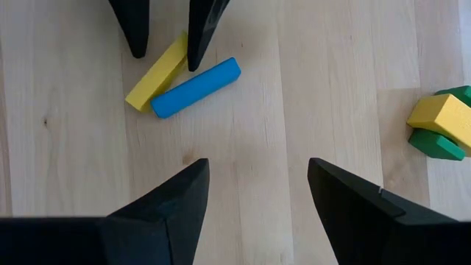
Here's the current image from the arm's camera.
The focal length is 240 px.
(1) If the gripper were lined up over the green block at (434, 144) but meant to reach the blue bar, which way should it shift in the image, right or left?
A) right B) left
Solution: B
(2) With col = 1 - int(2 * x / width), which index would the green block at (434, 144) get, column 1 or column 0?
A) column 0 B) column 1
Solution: A
